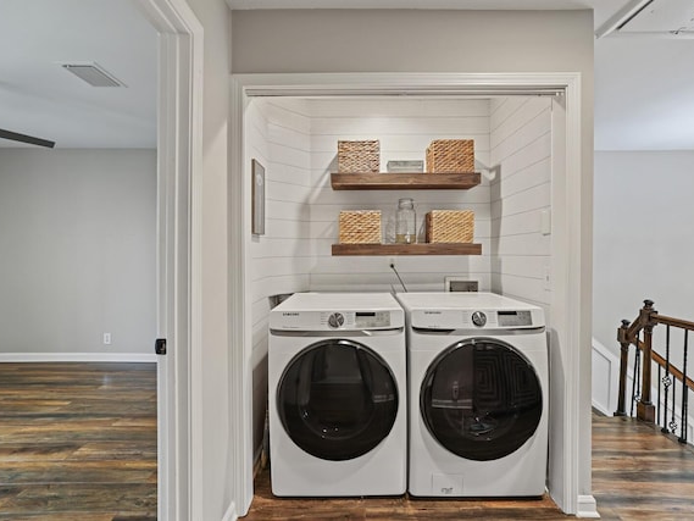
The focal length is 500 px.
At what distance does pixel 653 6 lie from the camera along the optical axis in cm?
214

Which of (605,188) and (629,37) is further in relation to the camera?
(605,188)

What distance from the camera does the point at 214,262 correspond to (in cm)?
207

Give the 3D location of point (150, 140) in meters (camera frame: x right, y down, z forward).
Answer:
(-2.05, -1.25, 5.26)

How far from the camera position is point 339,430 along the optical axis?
94.7 inches

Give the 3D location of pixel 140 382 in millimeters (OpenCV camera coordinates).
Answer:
(-1965, 1164, 4810)

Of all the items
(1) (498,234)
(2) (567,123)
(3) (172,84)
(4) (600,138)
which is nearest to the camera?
(3) (172,84)

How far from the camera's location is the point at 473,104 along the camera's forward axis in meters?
3.48

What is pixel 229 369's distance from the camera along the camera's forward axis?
231 centimetres

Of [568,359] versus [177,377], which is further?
[568,359]

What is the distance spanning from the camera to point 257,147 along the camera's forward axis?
278cm

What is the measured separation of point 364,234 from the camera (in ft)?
10.6

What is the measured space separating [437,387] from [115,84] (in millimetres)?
2930

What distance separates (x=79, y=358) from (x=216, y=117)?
464 centimetres

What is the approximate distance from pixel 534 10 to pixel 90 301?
208 inches

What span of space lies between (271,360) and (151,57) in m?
1.93

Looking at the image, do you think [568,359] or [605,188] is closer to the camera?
[568,359]

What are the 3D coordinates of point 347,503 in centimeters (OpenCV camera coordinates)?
(0, 120, 246)

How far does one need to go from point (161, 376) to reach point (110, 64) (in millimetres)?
2227

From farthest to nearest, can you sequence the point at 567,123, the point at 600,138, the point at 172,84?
the point at 600,138
the point at 567,123
the point at 172,84

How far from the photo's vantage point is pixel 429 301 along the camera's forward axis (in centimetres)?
278

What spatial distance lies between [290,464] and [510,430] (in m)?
1.08

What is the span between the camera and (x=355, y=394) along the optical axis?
7.84 feet
